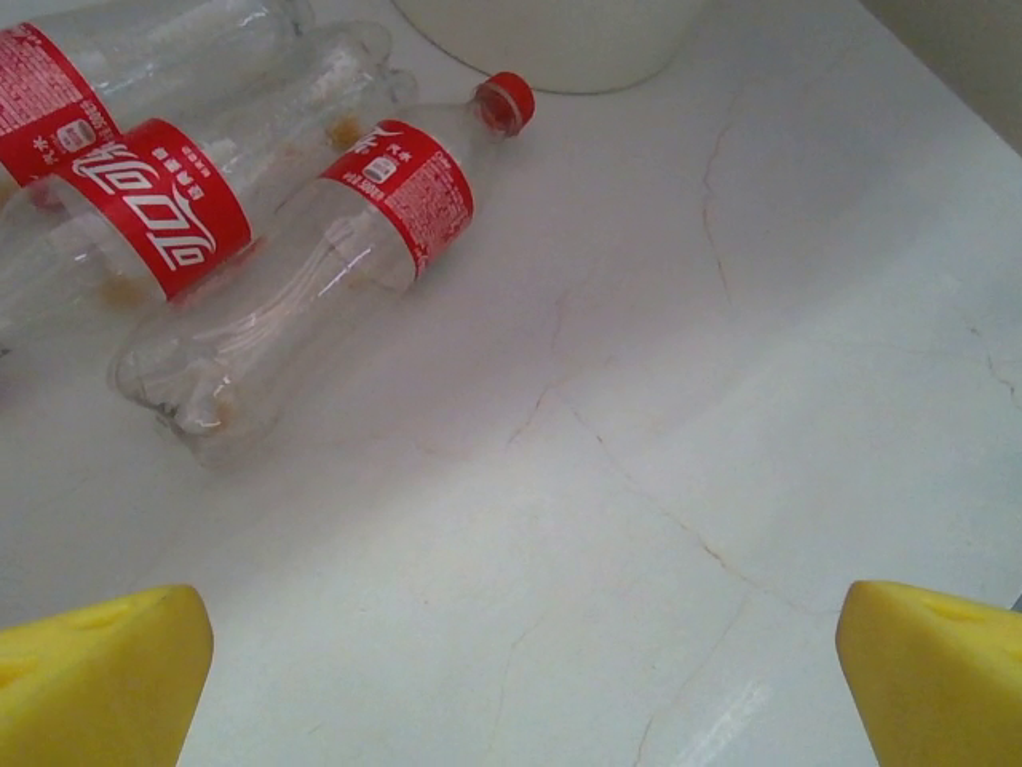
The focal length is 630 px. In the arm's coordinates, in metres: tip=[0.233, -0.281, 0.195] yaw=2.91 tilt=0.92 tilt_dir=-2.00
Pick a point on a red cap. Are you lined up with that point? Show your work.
Red cap: pixel (508, 87)
Spot straight below the gripper: (412, 660)
Offset right in the image ~ 0.027 m
Offset up in the image ~ 0.268 m
Image right, in the arm's axes = (cos(yaw), sin(yaw)) = (cos(2.91), sin(2.91)) = (-0.973, 0.230)
Image up, in the arm's axes = (-sin(yaw), cos(yaw)) = (-0.230, -0.973)
Move = offset right * image right + offset up * image up = 0.027 * (-0.973, 0.230) + 0.268 * (-0.230, -0.973) = (-0.088, -0.255) m
Goal = tip + move = (0.233, -0.281) + (-0.088, -0.255) = (0.145, -0.536) m
Length of the move = sqrt((-0.088)**2 + (-0.255)**2) = 0.270 m
Lined up (within 0.02 m)? 0.270 >= 0.02, so no
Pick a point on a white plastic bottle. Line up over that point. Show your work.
White plastic bottle: pixel (87, 72)
Spot straight below the gripper: (412, 660)
Offset right in the image ~ -0.154 m
Offset up in the image ~ 0.219 m
Image right, in the arm's axes = (cos(yaw), sin(yaw)) = (cos(2.91), sin(2.91)) = (-0.973, 0.230)
Image up, in the arm's axes = (-sin(yaw), cos(yaw)) = (-0.230, -0.973)
Move = offset right * image right + offset up * image up = -0.154 * (-0.973, 0.230) + 0.219 * (-0.230, -0.973) = (0.099, -0.249) m
Goal = tip + move = (0.233, -0.281) + (0.099, -0.249) = (0.332, -0.530) m
Length of the move = sqrt(0.099**2 + (-0.249)**2) = 0.268 m
Lined up to begin with (within 0.02 m)? 0.268 >= 0.02, so no
